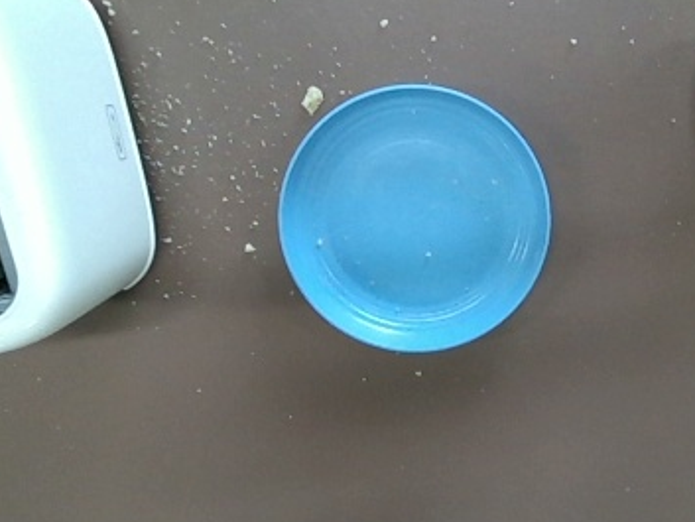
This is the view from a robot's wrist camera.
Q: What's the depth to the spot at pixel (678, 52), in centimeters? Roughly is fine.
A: approximately 53 centimetres
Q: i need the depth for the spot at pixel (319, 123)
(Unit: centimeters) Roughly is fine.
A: approximately 54 centimetres
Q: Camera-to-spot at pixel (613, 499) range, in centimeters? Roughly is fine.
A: approximately 62 centimetres
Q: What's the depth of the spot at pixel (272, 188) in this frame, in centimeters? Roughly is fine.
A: approximately 59 centimetres
